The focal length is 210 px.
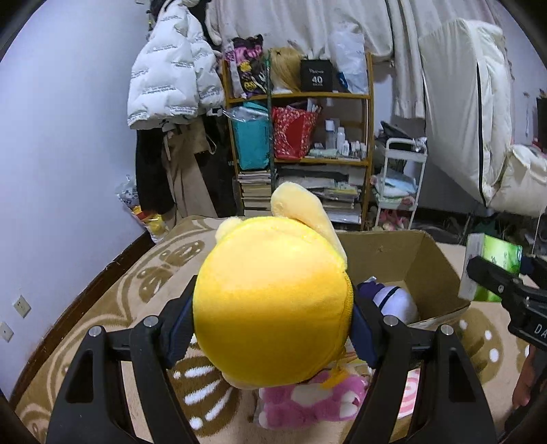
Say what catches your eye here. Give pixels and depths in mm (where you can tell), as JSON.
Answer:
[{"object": "open cardboard box", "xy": [427, 260], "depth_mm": 247}, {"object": "pink plush", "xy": [308, 403]}, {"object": "yellow plush toy", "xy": [274, 301], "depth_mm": 77}, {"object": "tissue pack", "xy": [499, 252]}]

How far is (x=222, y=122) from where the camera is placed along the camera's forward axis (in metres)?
1.08

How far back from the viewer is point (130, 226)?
3.406 ft

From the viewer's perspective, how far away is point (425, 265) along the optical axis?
251mm

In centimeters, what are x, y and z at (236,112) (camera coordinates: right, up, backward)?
(-15.8, 51.1, -87.3)

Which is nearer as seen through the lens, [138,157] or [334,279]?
[334,279]

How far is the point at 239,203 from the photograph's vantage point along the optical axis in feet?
3.85

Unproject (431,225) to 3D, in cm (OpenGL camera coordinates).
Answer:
(100.5, -1.6, -103.6)

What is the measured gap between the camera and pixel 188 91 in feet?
2.14

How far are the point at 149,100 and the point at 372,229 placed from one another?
45.04 inches

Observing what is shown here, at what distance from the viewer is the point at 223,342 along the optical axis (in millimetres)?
78

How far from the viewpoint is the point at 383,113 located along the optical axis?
0.95 meters

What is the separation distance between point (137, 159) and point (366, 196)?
115.4cm

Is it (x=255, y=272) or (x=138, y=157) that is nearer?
(x=255, y=272)

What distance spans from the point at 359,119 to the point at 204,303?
48.36 inches

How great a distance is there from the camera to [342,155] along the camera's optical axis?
96.7 centimetres

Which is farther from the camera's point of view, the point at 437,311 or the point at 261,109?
the point at 261,109
